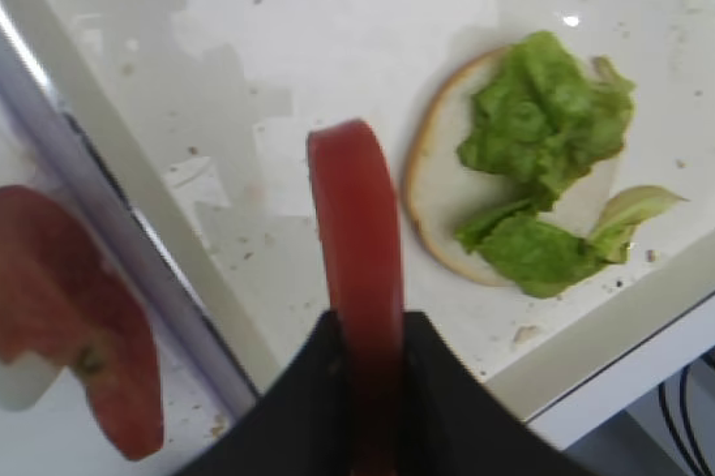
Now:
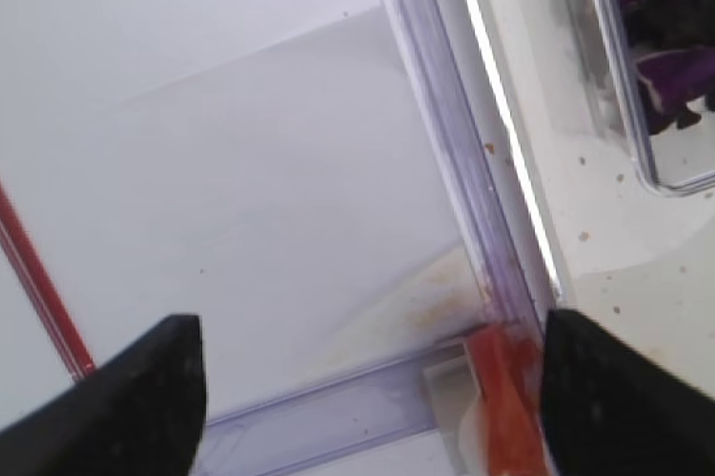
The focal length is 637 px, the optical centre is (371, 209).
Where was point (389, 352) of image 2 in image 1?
out of view
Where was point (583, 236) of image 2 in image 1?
[123, 70]
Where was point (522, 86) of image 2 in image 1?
out of view
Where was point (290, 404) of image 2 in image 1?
out of view
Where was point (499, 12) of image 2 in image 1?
out of view
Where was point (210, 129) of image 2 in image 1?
out of view
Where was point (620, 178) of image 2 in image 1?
out of view
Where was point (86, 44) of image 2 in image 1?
out of view
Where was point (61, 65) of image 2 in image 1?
out of view
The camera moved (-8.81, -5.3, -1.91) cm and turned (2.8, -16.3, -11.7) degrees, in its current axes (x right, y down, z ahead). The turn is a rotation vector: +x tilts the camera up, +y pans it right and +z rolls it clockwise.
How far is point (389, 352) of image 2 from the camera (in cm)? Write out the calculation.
In image 1: out of view, so can't triangulate
Depth ≈ 25.4 cm
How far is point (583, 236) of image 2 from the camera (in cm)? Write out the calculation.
In image 1: (123, 70)
Lens distortion: small
Without the rotation = (123, 70) rotated by (-2.8, 16.3, 11.7) degrees = (343, 83)
Shift in x = 343 - 583 = -240 px
Pixels from centre = 343 - 371 = -28 px
Depth = (focal length * move right - pixels from centre * move ahead) / shift = (637 * (-8.81) - (-28) * (-1.91)) / (-240) = (-5611.97 - 53.48) / (-240) = -5665.45 / (-240) = 23.6 cm
